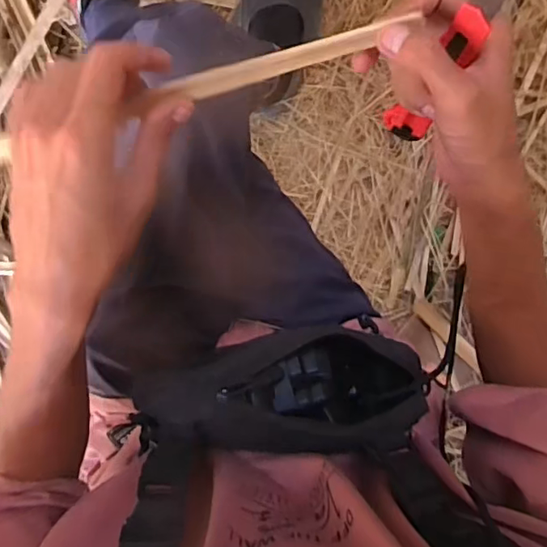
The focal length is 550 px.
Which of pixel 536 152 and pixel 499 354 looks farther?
pixel 536 152

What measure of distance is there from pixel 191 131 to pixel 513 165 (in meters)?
0.24

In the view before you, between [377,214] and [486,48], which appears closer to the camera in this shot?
[486,48]

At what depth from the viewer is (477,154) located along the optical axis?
0.34 m

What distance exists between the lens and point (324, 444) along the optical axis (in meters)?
0.42

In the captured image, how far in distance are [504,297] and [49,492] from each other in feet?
1.26

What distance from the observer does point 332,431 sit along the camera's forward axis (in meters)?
0.41

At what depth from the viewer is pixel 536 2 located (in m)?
0.94

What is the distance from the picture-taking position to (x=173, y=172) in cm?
45.7

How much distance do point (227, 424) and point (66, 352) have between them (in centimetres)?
14.0

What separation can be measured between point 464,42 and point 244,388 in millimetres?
282

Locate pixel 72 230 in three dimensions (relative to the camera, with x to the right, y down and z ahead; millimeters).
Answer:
(-109, -23, 299)

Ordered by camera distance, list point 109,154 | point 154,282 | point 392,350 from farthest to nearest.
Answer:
point 154,282, point 392,350, point 109,154

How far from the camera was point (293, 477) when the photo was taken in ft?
1.53

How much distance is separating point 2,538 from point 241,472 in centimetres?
17.8

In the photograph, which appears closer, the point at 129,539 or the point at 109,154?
the point at 109,154

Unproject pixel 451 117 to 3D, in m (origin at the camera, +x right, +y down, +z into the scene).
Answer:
(0.105, -0.091, 0.324)

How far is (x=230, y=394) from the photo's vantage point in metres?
0.42

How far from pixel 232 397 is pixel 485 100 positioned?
27.0 cm

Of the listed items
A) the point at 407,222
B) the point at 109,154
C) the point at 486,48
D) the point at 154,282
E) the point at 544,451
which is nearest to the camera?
the point at 109,154

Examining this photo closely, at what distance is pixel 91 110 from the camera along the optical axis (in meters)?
0.28

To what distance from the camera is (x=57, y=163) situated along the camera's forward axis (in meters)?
0.28

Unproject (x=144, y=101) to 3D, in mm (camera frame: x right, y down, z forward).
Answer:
(-77, -103, 330)
